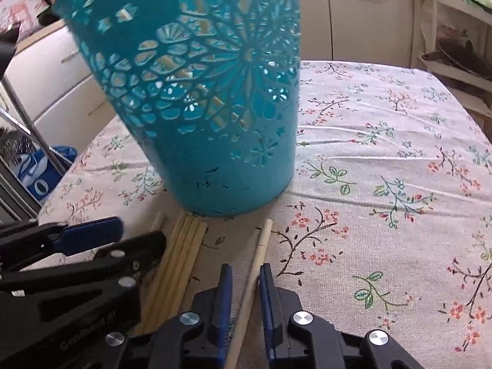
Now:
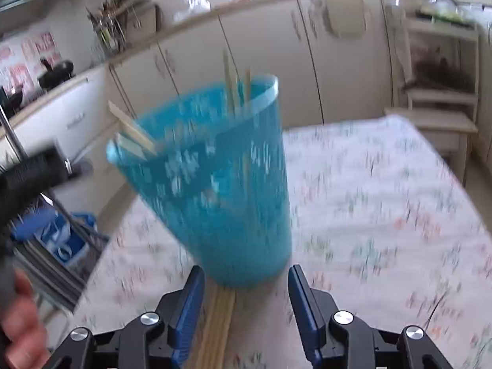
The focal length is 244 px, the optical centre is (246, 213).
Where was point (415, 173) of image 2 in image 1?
[446, 121]
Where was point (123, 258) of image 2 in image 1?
[81, 180]
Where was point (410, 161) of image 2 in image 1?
[439, 109]
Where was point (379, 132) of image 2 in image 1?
[404, 77]
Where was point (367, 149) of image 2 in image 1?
[391, 87]
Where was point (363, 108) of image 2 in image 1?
hidden
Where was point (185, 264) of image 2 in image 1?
[150, 185]
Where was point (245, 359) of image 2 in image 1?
hidden
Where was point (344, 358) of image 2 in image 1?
on the gripper
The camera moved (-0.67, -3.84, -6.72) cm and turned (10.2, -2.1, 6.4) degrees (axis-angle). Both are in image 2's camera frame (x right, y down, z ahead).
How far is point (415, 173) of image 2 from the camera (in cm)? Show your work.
In image 1: (446, 121)
Lens distortion: too large to triangulate
Depth by eye ≈ 26.2 cm
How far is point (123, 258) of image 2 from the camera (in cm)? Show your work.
In image 1: (81, 180)
Lens distortion: too large to triangulate
Depth by eye ≈ 30.0 cm
